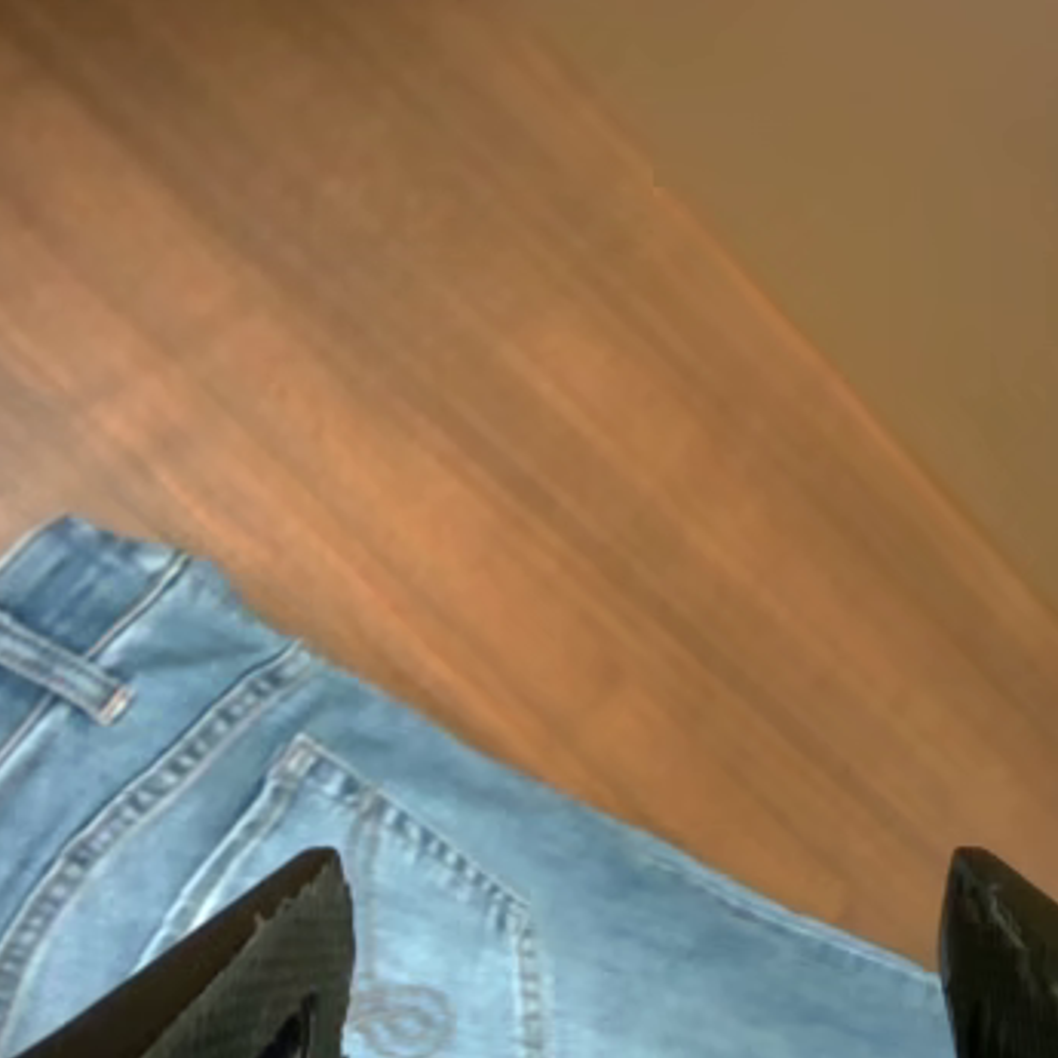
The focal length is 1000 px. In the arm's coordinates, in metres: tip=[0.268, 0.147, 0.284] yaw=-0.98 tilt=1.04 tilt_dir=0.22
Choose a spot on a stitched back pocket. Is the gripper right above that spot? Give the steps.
Stitched back pocket: pixel (446, 1019)
Going straight down, the gripper lands at: (162, 999)
Offset right in the image ≈ 0.099 m
Offset up in the image ≈ -0.004 m
Image right, in the arm's axes = (cos(yaw), sin(yaw)) = (cos(-0.98), sin(-0.98)) = (0.557, -0.830)
Image up, in the arm's axes = (-sin(yaw), cos(yaw)) = (0.830, 0.557)
Move = offset right × image right + offset up × image up = 0.099 × (0.557, -0.830) + (-0.004) × (0.830, 0.557) = (0.052, -0.084) m
Goal = tip + move = (0.268, 0.147) + (0.052, -0.084) = (0.320, 0.063) m
Length of the move = √(0.052² + (-0.084)²) = 0.099 m
Lined up (within 0.02 m)? 0.099 ≥ 0.02, so no
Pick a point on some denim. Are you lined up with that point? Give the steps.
Denim: pixel (72, 752)
Going straight down, the gripper lands at: (162, 999)
Offset right in the image ≈ -0.045 m
Offset up in the image ≈ 0.075 m
Image right, in the arm's axes = (cos(yaw), sin(yaw)) = (cos(-0.98), sin(-0.98)) = (0.557, -0.830)
Image up, in the arm's axes = (-sin(yaw), cos(yaw)) = (0.830, 0.557)
Move = offset right × image right + offset up × image up = -0.045 × (0.557, -0.830) + 0.075 × (0.830, 0.557) = (0.037, 0.079) m
Goal = tip + move = (0.268, 0.147) + (0.037, 0.079) = (0.305, 0.226) m
Length of the move = √(0.037² + 0.079²) = 0.087 m
Lined up (within 0.02 m)? 0.087 ≥ 0.02, so no
